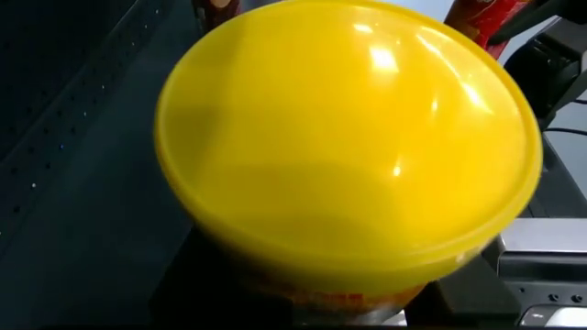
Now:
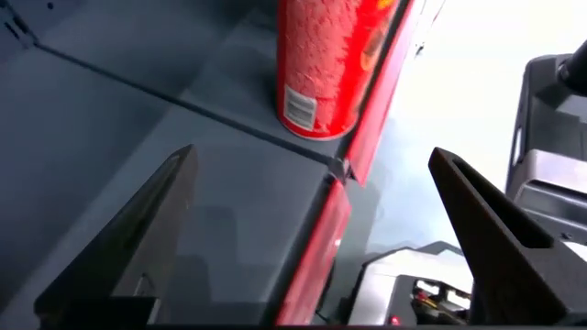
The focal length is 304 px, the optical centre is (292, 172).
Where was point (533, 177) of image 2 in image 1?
[504, 249]
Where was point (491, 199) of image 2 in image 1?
on the gripper
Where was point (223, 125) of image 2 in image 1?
out of view
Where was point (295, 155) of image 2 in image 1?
out of view
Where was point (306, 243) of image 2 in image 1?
out of view
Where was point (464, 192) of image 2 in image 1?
on the gripper
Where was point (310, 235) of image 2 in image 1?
out of view
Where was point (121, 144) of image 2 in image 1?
out of view
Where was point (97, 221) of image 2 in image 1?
out of view
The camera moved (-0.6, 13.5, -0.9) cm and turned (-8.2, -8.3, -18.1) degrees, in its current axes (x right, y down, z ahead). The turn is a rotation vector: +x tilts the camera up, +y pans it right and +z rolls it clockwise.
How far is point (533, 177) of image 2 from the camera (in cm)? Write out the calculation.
In image 1: (504, 249)
Lens distortion: small
With the camera's turn undone = (504, 249) rotated by (8.2, 8.3, 18.1) degrees = (533, 283)
Parallax in y = 283 - 177 = 106 px
Pixels from centre = 283 - 172 = 111 px
Depth = (focal length × move down - pixels from centre × move ahead) / parallax = (304 × 13.5 - 111 × (-0.9)) / 106 = (4104 - (-99.9)) / 106 = 4203.9 / 106 = 39.7 cm
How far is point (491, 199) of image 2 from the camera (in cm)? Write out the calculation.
In image 1: it moves with the camera, so can't triangulate
Estimated depth ≈ 10.2 cm
